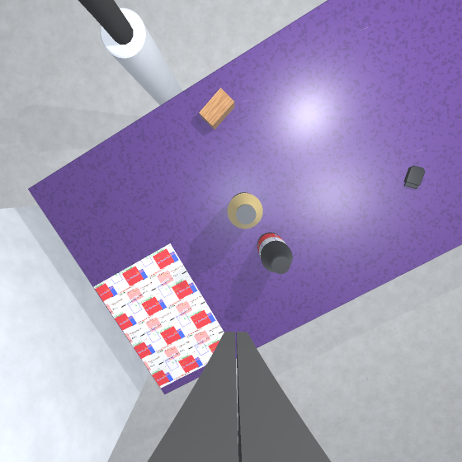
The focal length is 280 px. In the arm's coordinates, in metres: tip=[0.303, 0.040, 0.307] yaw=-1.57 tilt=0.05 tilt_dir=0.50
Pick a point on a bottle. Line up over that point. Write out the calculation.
Bottle: pixel (245, 210)
Going straight down, the gripper lands at: (237, 225)
Gap right in the image ≈ 0.011 m
Gap up in the image ≈ 0.030 m
Image right, in the arm's axes = (cos(yaw), sin(yaw)) = (cos(-1.57), sin(-1.57)) = (0.001, -1.000)
Image up, in the arm's axes = (-sin(yaw), cos(yaw)) = (1.000, 0.001)
Move = gap right · image right + gap up · image up = 0.011 · (0.001, -1.000) + 0.030 · (1.000, 0.001) = (0.030, -0.011) m
Goal = tip + move = (0.303, 0.040) + (0.030, -0.011) = (0.333, 0.029) m
Distance to move = √(0.030² + (-0.011)²) = 0.032 m
Lined up before the move (within 0.02 m)? 0.032 ≥ 0.02, so no
